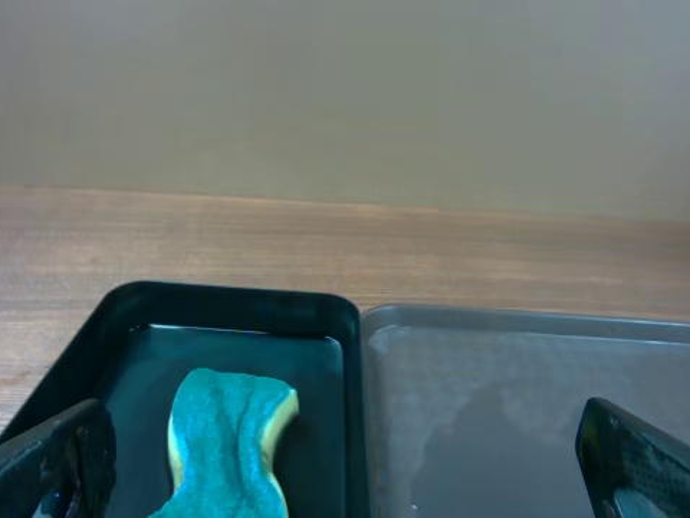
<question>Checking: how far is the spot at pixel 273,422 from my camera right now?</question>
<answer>Depth: 26.6 centimeters.</answer>
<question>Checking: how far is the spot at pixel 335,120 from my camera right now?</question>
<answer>Depth: 56.3 centimeters.</answer>
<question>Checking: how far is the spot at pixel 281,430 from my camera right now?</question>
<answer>Depth: 27.3 centimeters.</answer>
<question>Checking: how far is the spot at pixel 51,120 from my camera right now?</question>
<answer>Depth: 53.4 centimeters.</answer>
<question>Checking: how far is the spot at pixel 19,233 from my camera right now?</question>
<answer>Depth: 47.5 centimeters.</answer>
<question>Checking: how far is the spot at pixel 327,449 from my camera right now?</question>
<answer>Depth: 28.5 centimeters.</answer>
